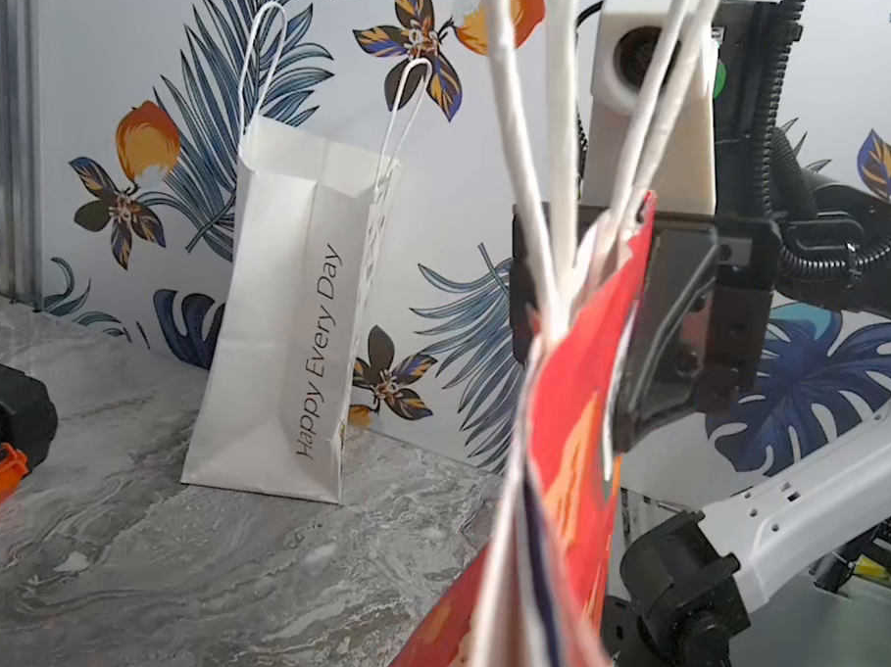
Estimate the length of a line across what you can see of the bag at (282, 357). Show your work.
Real span ≈ 33.6 cm
Edges: (259, 491), (322, 137)
Apparent span = √((322 - 259)² + (491 - 137)²) = 360 px
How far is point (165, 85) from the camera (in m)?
0.70
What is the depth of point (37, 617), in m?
0.43
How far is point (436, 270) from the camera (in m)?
0.74
